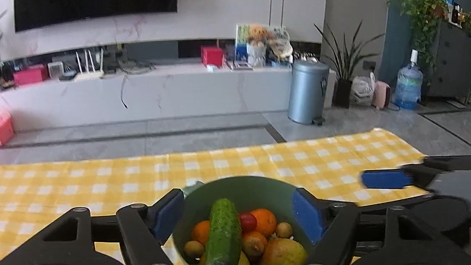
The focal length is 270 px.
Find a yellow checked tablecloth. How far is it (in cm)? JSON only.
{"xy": [59, 192], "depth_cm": 42.1}
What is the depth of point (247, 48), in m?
1.84
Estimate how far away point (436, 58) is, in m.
2.13
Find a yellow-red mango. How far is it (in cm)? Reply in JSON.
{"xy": [285, 252], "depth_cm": 28.6}
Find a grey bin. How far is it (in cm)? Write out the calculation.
Pixel: (308, 92)
Edge pixels: (303, 124), (312, 61)
Size in the image = sqrt((312 - 303)**2 + (124 - 61)**2) = 64 px
Physical size ~ 42.2 cm
Distance = focal length * physical size / size in the image = 270 * 42.2 / 64 = 178.0 cm
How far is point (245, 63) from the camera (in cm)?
188.5
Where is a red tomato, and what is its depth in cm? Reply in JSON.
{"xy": [247, 222], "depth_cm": 33.6}
